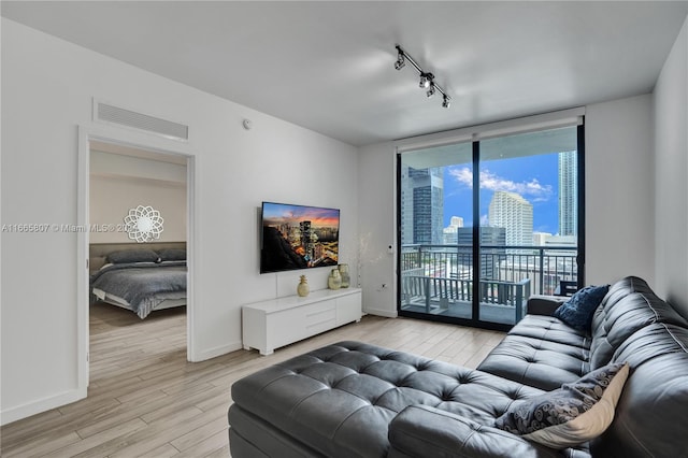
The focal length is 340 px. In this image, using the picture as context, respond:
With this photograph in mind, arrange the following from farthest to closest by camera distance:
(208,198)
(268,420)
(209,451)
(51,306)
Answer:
1. (208,198)
2. (51,306)
3. (209,451)
4. (268,420)

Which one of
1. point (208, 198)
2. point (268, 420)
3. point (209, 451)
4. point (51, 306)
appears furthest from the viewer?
point (208, 198)

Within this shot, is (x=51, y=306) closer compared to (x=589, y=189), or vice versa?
(x=51, y=306)

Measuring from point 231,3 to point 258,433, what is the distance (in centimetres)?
238

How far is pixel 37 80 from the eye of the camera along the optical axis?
7.79ft

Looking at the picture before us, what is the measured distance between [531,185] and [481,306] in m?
1.67

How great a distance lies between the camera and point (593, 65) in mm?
2818

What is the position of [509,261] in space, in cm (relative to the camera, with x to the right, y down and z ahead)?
(214, 43, 446)

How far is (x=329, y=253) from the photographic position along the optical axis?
480 centimetres

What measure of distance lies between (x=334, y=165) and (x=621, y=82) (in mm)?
3312

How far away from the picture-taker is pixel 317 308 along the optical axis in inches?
162

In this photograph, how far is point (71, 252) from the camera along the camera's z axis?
2.53 metres

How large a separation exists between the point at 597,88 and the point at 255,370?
4.15 metres

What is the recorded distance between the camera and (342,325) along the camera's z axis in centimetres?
458

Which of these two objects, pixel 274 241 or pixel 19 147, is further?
pixel 274 241

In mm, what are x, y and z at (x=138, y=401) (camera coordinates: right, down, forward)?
(-1510, 1265, 2520)

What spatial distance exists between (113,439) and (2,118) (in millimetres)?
2148

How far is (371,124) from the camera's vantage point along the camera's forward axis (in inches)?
172

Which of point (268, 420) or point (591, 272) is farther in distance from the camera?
point (591, 272)

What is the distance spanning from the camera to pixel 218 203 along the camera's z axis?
3500 mm

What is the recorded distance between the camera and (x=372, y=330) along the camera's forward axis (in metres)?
4.41

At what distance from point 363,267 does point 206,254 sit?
2.67m

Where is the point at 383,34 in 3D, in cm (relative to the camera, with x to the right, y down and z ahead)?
(27, -135, 239)
